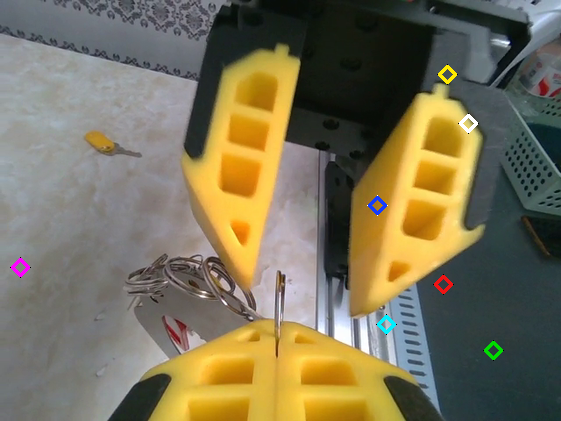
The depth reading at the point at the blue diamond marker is ten centimetres.
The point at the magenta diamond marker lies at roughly thirty-four centimetres from the camera.
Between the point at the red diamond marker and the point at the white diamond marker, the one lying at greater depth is the point at the red diamond marker.
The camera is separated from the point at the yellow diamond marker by ten centimetres.
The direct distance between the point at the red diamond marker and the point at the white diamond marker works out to forty centimetres.
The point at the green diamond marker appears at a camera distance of thirty-nine centimetres.
